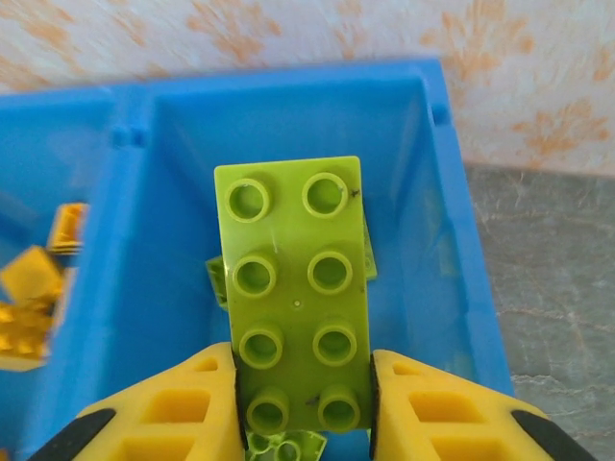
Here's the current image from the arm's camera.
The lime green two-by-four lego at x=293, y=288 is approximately 3.1 centimeters in width.
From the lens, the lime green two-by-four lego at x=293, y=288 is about 8.3 centimeters away.
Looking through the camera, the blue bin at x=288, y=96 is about 18.9 centimeters away.
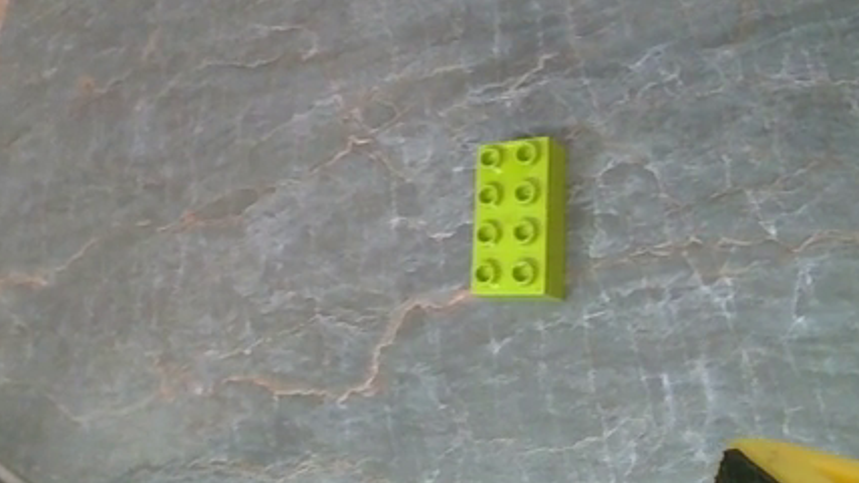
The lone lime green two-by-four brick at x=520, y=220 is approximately 3.5 centimeters in width.
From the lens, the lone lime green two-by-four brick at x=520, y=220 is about 31.2 centimeters away.
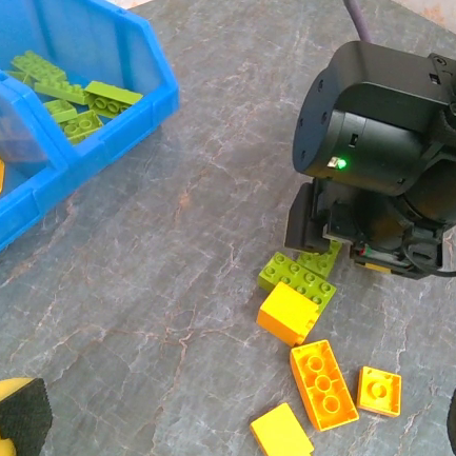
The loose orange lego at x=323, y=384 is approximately 3.6 centimeters in width.
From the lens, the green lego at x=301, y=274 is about 37.2 centimeters away.
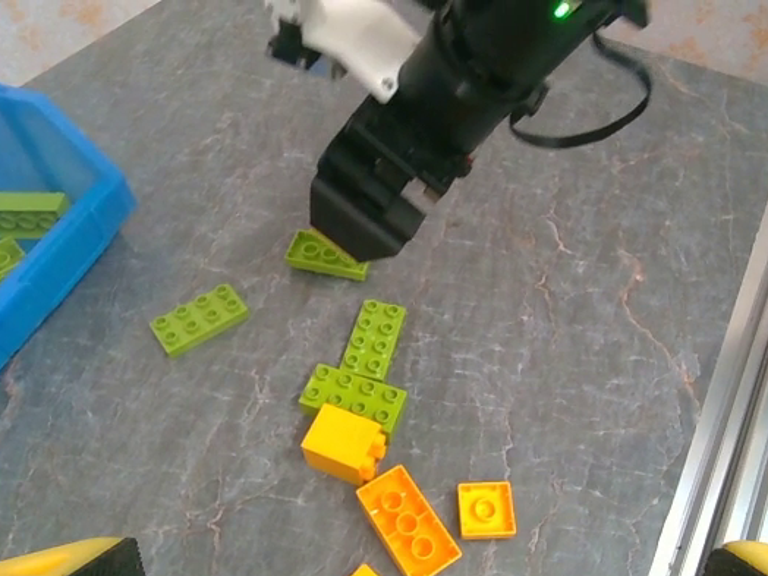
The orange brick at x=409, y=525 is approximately 3.4 centimeters in width.
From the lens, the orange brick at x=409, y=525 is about 33.2 centimeters away.
